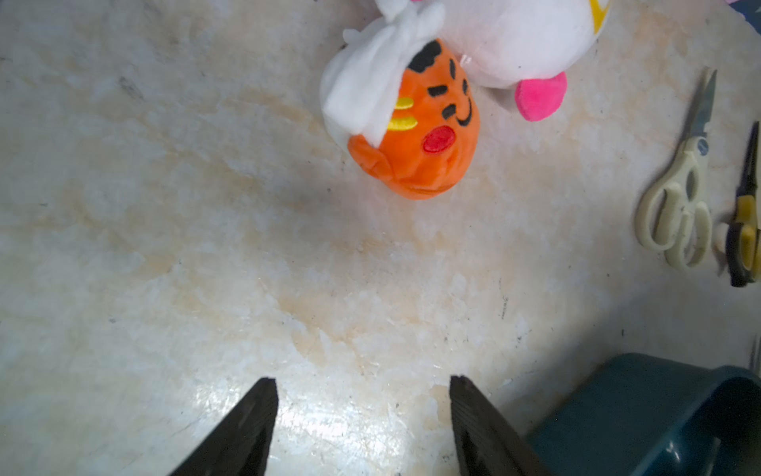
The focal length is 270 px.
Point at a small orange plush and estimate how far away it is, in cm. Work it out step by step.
Position in the image: (415, 136)
Edges: (385, 183), (468, 80)
Apparent size = √((468 - 385)² + (183 - 80)²) = 132 px
True size ≈ 6.9 cm
Distance = focal length × true size / apparent size = 270 × 6.9 / 132 = 14.1 cm
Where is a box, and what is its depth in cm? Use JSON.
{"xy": [659, 411], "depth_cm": 16.5}
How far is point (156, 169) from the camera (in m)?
0.151
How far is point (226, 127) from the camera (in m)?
0.161
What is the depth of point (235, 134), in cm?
16.2
